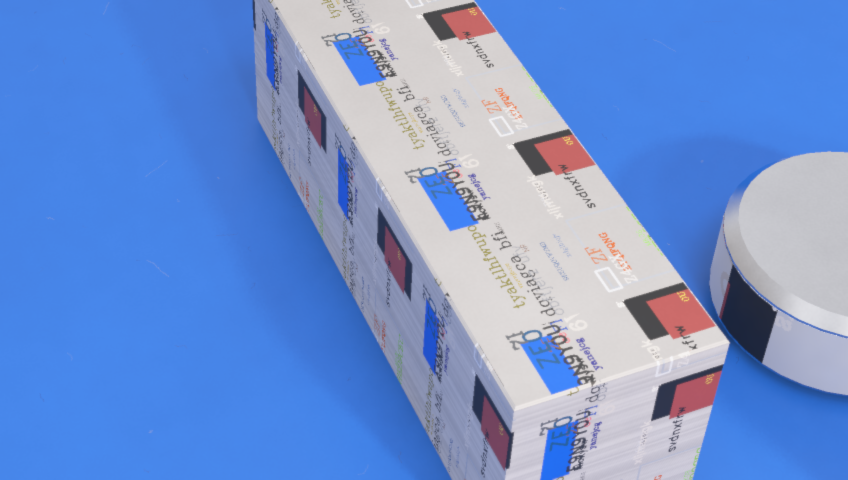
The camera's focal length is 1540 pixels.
The camera sees pixel (536, 261) at a depth of 0.429 meters.
Relative to pixel (531, 425), pixel (542, 122) is further back by 0.072 meters.
Seen from the camera, pixel (293, 48) lies at a depth of 0.499 meters.
distance from pixel (536, 261) to pixel (531, 425) is roughly 0.051 meters
The camera's distance to pixel (360, 422) comes out to 0.473 meters.
The picture puts pixel (395, 273) at a depth of 0.457 meters.
The camera is separated from pixel (81, 340) by 0.491 meters.
